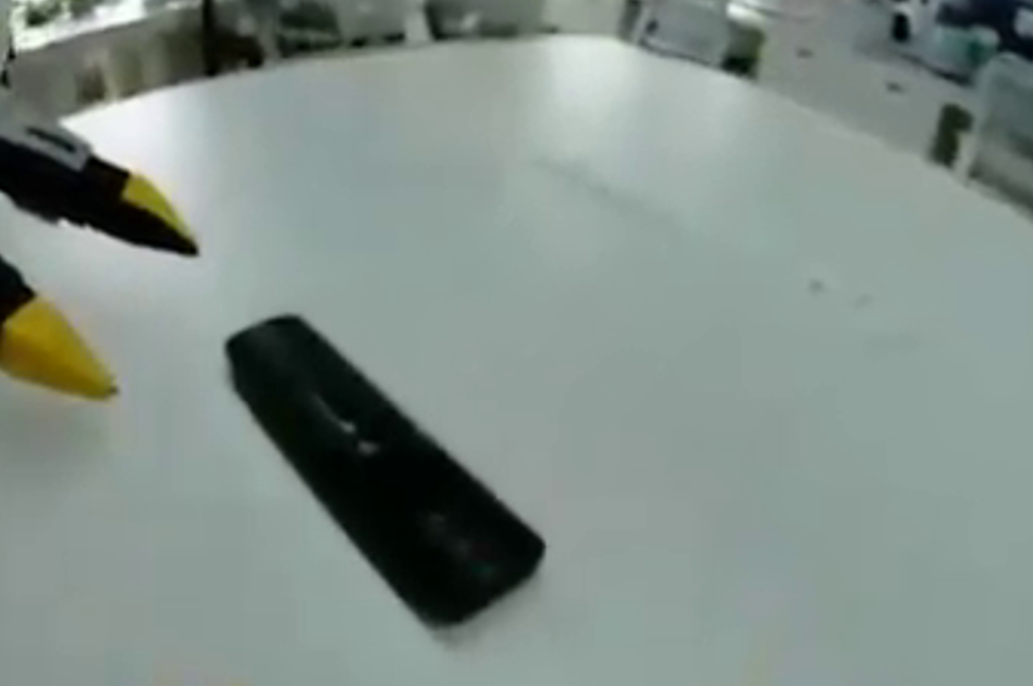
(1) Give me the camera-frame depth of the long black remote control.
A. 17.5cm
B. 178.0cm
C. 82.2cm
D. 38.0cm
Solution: A. 17.5cm
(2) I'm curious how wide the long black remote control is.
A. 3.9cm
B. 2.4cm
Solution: A. 3.9cm
